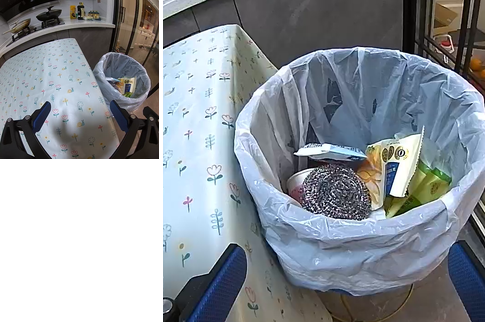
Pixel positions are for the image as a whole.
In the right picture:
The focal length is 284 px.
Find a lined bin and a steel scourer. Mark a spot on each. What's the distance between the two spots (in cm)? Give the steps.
Lined bin: pixel (474, 139), depth ≈ 25.5 cm
Steel scourer: pixel (336, 193), depth ≈ 32.4 cm
Offset in the image plane ≈ 14.8 cm
Depth offset = 32.4 - 25.5 = 6.9 cm
Total distance = √(offset in the image plane² + depth offset²) = √(14.8² + 6.9²) = 16.3 cm
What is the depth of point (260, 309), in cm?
19.8
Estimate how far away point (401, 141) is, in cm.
29.9
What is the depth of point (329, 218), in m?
0.207
